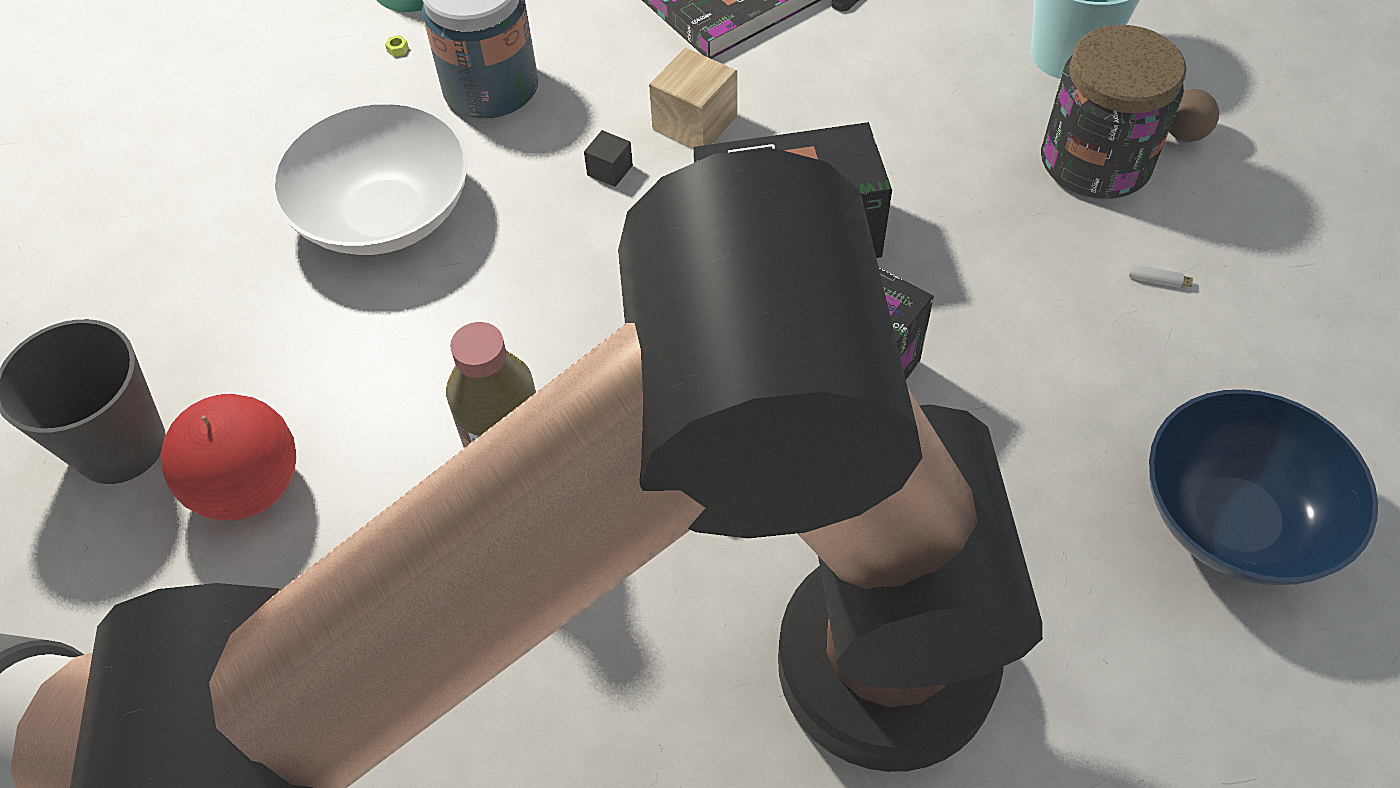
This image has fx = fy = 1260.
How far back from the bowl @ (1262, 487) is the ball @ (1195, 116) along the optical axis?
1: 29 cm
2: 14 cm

2: 14 cm

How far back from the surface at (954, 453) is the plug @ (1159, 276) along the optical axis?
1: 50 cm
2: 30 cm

2: 30 cm

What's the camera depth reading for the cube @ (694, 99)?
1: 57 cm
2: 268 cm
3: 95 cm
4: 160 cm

3: 95 cm

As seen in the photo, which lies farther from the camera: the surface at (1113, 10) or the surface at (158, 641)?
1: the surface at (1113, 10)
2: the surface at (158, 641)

1: the surface at (1113, 10)

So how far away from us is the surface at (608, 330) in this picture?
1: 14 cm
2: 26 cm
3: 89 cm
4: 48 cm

3: 89 cm

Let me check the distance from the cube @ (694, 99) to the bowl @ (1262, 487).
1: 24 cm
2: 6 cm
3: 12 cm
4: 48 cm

4: 48 cm

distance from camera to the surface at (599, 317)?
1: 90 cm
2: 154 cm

1: 90 cm

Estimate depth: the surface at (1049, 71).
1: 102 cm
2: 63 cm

1: 102 cm

